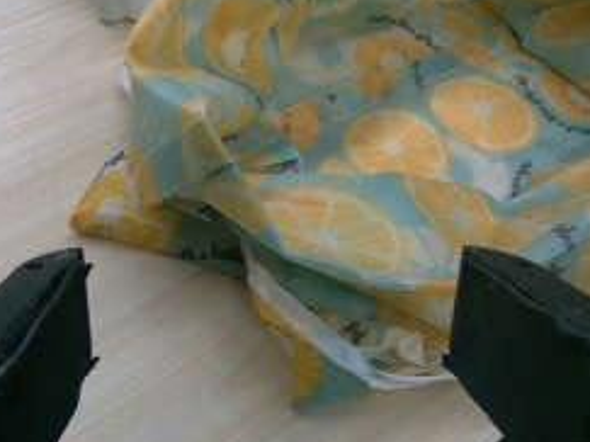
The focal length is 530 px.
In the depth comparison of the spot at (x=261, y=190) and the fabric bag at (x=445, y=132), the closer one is the spot at (x=261, y=190).
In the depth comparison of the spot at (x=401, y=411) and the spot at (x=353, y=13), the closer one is the spot at (x=401, y=411).
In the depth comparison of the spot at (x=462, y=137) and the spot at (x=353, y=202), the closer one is the spot at (x=353, y=202).
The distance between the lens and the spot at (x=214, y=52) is 188 mm.
